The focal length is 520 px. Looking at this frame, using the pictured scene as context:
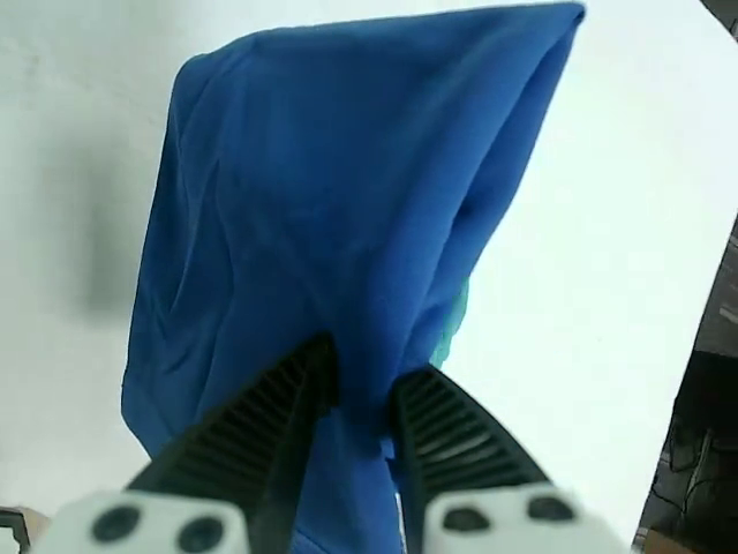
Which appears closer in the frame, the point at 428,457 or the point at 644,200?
the point at 428,457

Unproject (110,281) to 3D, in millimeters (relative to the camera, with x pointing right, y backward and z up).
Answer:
(-133, -257, -2)

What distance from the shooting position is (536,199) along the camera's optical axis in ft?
1.201

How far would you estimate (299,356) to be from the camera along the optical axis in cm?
12.0

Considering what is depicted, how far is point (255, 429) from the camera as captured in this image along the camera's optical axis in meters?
0.097

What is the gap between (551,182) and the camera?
14.62 inches

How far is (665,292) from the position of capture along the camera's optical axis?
427 mm

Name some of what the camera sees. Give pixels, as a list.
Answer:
- blue shirt [336, 221]

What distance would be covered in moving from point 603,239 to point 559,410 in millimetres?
132

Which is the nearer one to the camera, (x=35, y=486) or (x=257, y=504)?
(x=257, y=504)

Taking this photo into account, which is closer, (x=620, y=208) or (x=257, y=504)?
(x=257, y=504)

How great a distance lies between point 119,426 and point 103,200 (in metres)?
0.113

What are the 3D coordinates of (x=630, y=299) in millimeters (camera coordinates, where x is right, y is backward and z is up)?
(197, -410, -17)

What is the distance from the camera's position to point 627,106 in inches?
15.76

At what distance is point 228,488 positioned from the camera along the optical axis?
0.083 meters

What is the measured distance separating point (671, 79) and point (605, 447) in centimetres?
29.8

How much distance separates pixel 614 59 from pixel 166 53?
316mm

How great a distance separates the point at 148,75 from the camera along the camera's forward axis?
25.9 centimetres
